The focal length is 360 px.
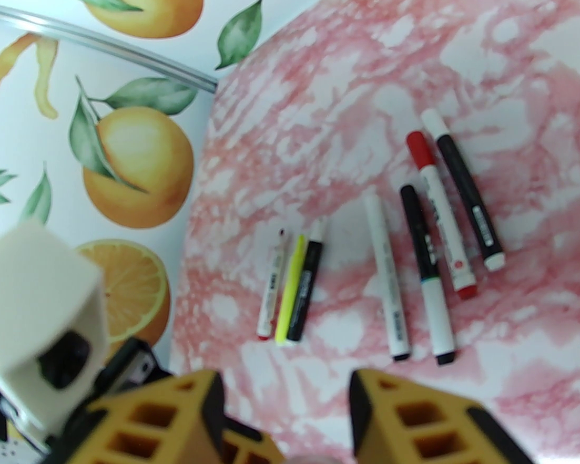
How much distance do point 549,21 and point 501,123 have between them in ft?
0.365

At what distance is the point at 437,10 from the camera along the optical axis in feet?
0.925

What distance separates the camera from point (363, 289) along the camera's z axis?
0.305 meters

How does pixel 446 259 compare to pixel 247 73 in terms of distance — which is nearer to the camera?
pixel 446 259

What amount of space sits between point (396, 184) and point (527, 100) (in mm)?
140

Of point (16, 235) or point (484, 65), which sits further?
point (484, 65)

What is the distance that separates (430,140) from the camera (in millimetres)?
274

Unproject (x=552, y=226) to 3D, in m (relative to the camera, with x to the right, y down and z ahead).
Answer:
(0.172, -0.001, 0.179)

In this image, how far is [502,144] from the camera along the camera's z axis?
0.717 feet

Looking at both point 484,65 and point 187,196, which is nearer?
point 484,65

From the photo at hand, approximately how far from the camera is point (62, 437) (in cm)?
4.8

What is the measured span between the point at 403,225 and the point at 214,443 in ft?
0.798

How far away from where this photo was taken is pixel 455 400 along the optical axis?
0.066m

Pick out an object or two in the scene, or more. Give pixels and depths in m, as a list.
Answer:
- yellow pen (292,288): 0.364 m

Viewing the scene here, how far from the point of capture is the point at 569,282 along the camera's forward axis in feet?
0.532

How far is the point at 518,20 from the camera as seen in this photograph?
205 mm

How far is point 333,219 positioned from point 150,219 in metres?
0.504

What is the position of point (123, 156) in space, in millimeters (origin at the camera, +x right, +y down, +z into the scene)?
(-361, -162, 689)
